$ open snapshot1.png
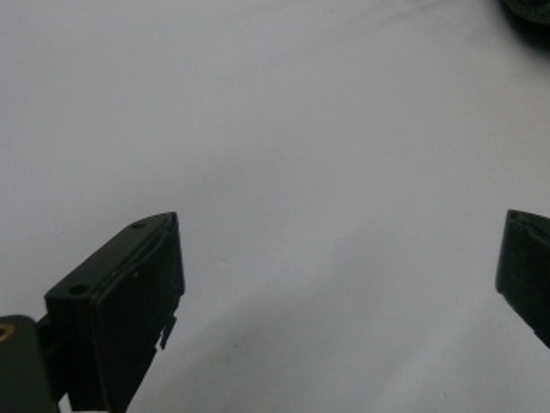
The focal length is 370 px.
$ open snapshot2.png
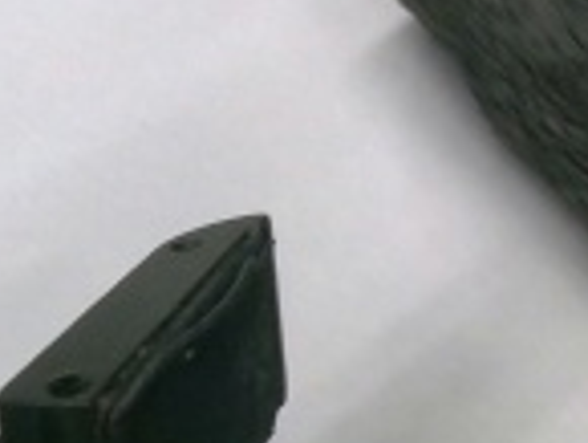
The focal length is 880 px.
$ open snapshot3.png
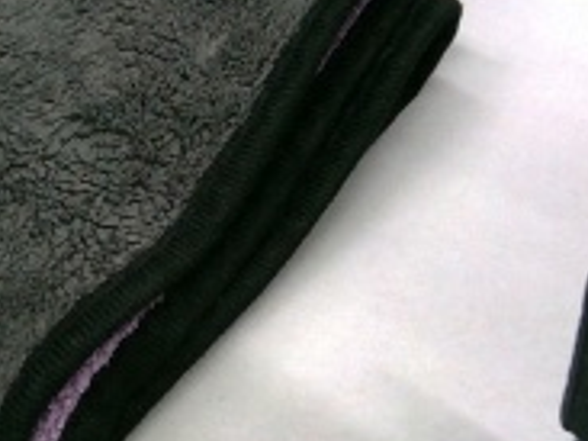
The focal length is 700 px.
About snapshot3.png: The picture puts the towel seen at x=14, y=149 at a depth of 15.0 centimeters.
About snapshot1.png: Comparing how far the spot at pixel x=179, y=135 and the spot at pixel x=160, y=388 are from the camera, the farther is the spot at pixel x=179, y=135.
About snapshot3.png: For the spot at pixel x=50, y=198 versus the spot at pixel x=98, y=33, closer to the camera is the spot at pixel x=50, y=198.
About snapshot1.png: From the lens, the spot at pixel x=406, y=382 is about 12.4 centimeters away.
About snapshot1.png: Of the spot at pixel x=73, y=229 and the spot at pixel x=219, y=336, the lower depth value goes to the spot at pixel x=219, y=336.
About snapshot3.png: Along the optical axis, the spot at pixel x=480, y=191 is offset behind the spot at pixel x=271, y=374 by 2.4 centimeters.
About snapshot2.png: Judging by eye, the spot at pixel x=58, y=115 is 17.8 centimeters from the camera.
